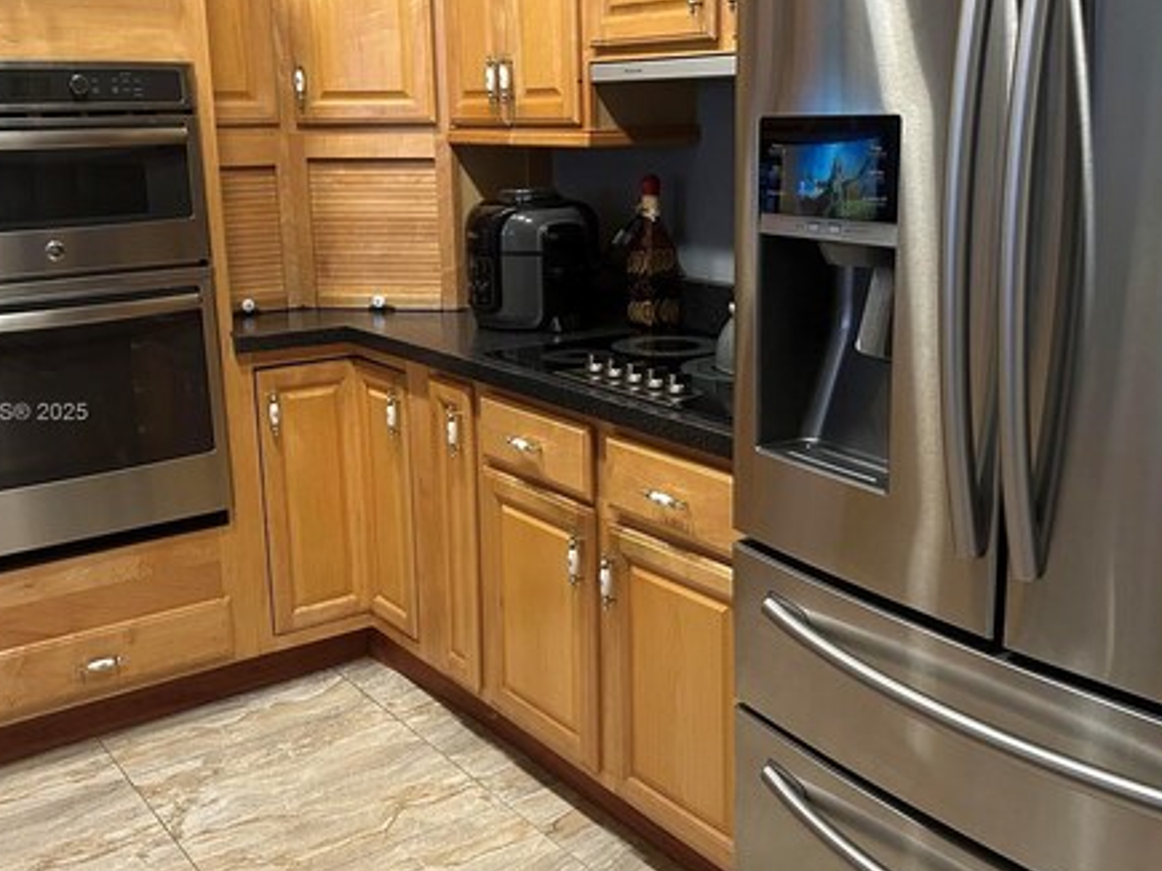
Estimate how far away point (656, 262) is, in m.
2.783
